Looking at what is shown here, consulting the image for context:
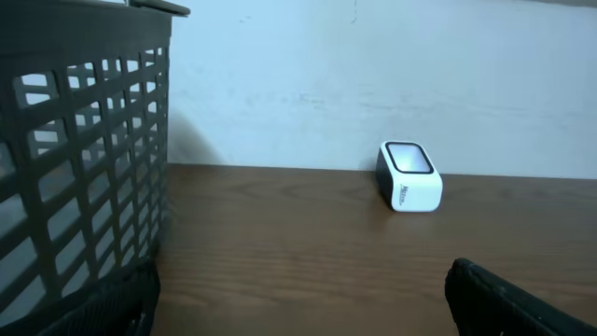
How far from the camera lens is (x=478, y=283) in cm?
7.9

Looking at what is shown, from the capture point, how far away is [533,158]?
69.1 centimetres

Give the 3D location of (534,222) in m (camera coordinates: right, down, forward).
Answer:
(0.402, 0.093, 0.515)

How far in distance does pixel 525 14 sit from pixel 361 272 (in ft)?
1.878

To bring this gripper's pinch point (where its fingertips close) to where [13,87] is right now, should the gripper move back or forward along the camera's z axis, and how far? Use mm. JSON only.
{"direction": "forward", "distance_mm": 25}

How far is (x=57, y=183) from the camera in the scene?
0.527 ft

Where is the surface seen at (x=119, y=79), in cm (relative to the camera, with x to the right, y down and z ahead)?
(-12.9, -6.3, 21.3)

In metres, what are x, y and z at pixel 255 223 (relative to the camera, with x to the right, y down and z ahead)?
(-0.068, 0.081, 0.449)

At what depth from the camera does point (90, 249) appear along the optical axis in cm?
19.7

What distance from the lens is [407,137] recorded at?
645 mm

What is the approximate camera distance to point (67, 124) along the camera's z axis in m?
0.158

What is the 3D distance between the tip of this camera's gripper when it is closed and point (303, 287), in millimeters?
269

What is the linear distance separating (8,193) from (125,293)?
0.088 m

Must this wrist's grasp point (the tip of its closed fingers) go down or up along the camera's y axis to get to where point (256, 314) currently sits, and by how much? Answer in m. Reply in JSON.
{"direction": "down", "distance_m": 0.114}

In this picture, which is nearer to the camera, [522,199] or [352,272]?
[352,272]

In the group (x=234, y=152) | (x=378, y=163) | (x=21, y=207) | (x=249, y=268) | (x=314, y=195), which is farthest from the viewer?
(x=234, y=152)

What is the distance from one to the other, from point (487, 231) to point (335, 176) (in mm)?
278

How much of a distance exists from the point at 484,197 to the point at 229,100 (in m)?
0.532

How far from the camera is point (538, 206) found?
0.570 meters

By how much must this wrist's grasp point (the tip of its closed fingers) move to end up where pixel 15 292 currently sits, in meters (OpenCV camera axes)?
(-0.126, 0.021, 0.038)

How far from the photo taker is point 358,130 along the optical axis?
62.9 cm

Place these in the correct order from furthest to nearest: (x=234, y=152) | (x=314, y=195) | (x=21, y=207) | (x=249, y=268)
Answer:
(x=234, y=152) > (x=314, y=195) > (x=249, y=268) > (x=21, y=207)

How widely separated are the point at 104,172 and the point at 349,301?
0.268 metres

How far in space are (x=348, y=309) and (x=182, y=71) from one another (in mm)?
486

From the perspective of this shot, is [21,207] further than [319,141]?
No

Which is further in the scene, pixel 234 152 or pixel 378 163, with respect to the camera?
pixel 234 152

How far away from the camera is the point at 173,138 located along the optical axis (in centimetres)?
60.8
